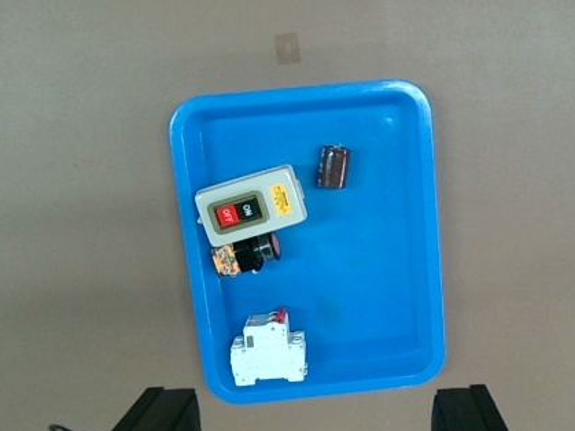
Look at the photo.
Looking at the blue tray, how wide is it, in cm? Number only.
26.2
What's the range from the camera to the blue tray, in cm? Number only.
59.5
